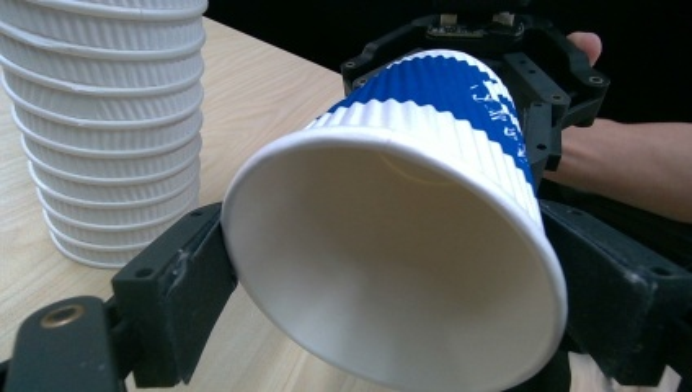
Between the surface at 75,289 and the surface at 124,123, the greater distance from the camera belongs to the surface at 75,289.
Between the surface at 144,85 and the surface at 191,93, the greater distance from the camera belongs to the surface at 191,93.
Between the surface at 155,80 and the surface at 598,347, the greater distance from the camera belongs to the surface at 155,80.
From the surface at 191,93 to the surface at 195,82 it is six millimetres.
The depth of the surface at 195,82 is one hundred sixty-three millimetres.
